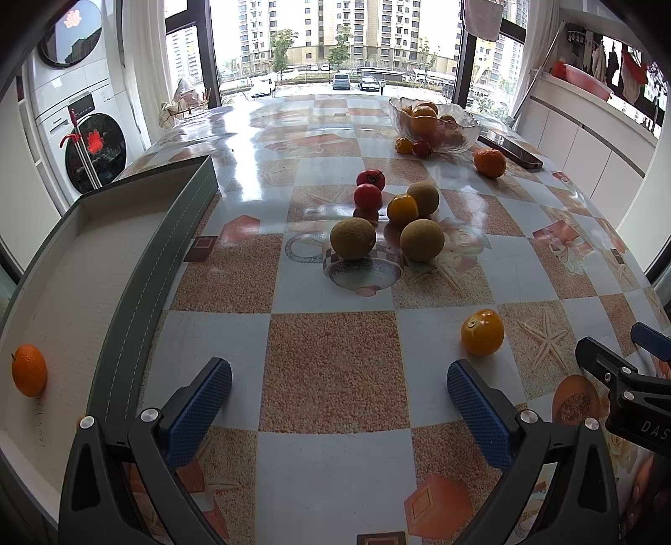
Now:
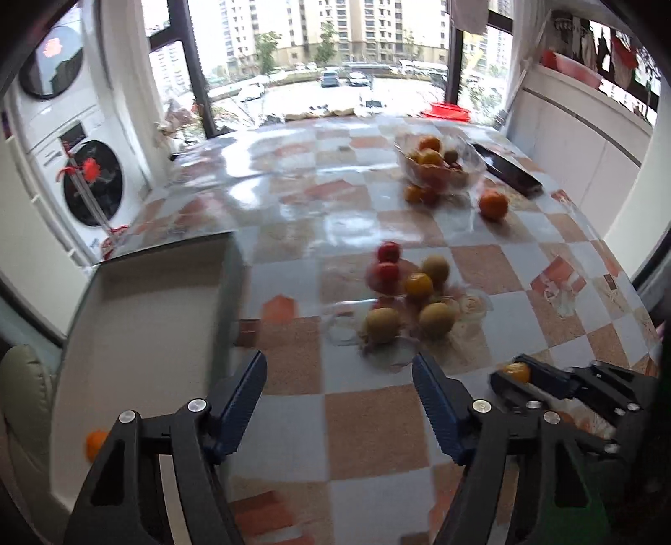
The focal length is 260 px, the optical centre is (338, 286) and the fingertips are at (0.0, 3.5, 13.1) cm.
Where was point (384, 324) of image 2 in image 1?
[355, 232]
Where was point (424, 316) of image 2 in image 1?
[406, 231]
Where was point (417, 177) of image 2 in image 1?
[411, 134]
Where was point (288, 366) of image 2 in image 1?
[236, 282]
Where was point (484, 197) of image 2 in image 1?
[479, 153]
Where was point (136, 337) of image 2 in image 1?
[94, 261]
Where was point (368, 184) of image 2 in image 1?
[359, 138]
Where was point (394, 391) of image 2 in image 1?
[364, 317]
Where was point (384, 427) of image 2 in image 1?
[346, 362]
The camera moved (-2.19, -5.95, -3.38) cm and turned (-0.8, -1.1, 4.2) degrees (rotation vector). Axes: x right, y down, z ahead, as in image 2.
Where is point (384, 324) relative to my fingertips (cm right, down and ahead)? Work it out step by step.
In image 1: (355, 232)
Lens distortion: small
With the camera's turn undone = (355, 232) rotated by (0.8, 1.1, -4.2) degrees = (356, 227)
Shift in y = 227 - 324 = -97 px
Pixels from centre = 227 - 286 = -59 px
Depth = (focal length * move down - pixels from centre * move ahead) / shift = (260 * (-5.95) - (-59) * (-3.38)) / (-97) = (-1547 - 199.42) / (-97) = -1746.42 / (-97) = 18.0 cm
Right of the camera = (x - centre x) * depth / focal length = (384 - 338) * 18.0 / 260 = 3.2 cm
Down from the camera = (y - centre y) * depth / focal length = (324 - 286) * 18.0 / 260 = 2.6 cm
Offset = (right, down, depth) - fingertips = (3.2, 2.6, 18.0) - (0.0, 3.5, 13.1) = (3.2, -0.9, 4.9) cm
Would the fingertips close on that exact spot? no
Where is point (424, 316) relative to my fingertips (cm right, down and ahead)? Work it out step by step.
In image 1: (406, 231)
Lens distortion: small
With the camera's turn undone = (406, 231) rotated by (0.8, 1.1, -4.2) degrees = (407, 222)
Shift in y = 222 - 316 = -94 px
Pixels from centre = 222 - 286 = -64 px
Depth = (focal length * move down - pixels from centre * move ahead) / shift = (260 * (-5.95) - (-64) * (-3.38)) / (-94) = (-1547 - 216.32) / (-94) = -1763.32 / (-94) = 18.8 cm
Right of the camera: about 6.5 cm
Down from the camera: about 2.3 cm
Offset = (right, down, depth) - fingertips = (6.5, 2.3, 18.8) - (0.0, 3.5, 13.1) = (6.5, -1.2, 5.7) cm
Would the fingertips close on that exact spot? no
